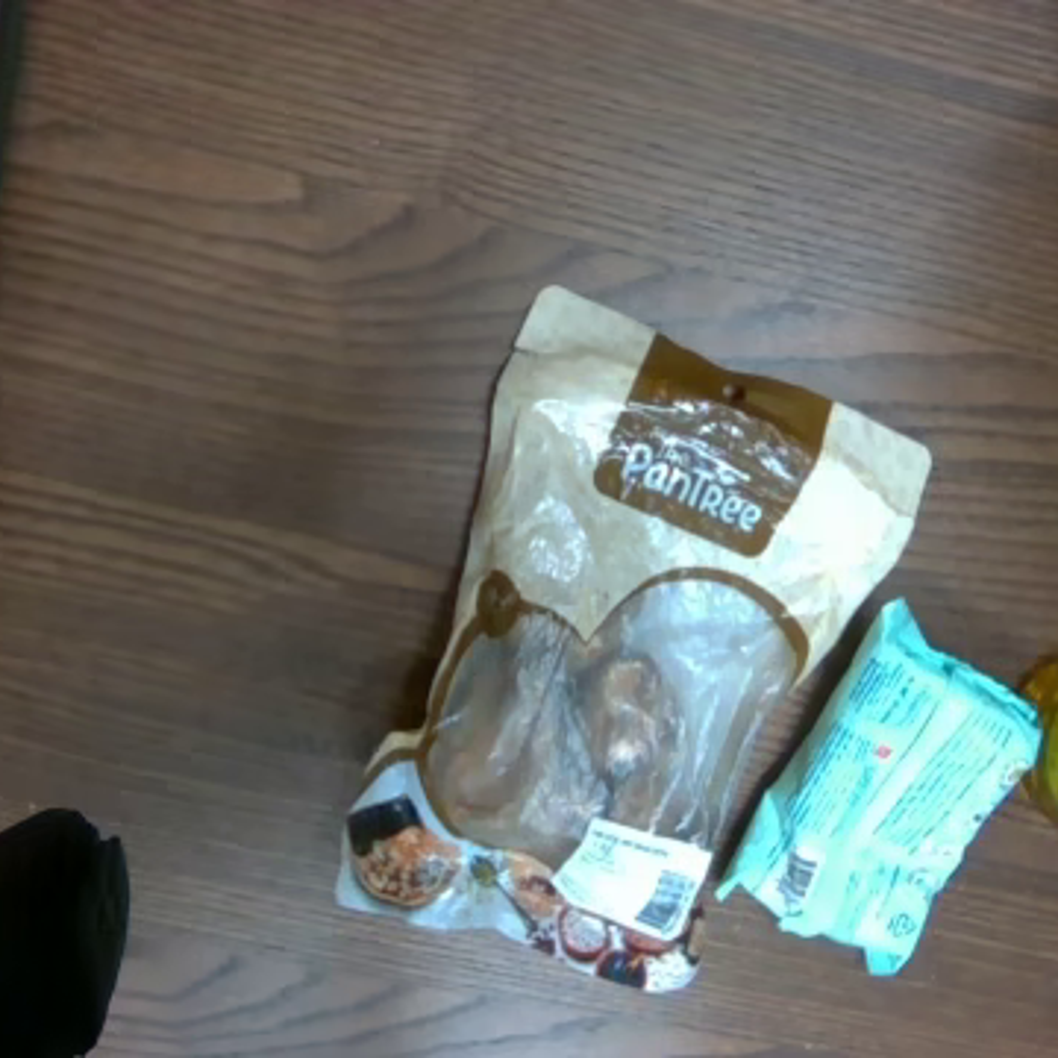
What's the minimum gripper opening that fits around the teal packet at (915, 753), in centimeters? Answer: 7.1
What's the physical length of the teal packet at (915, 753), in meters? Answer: 0.115
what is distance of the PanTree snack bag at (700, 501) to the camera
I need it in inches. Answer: 13.1
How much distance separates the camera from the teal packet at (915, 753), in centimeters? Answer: 33.6
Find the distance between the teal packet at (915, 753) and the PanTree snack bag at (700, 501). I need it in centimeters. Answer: 11.7
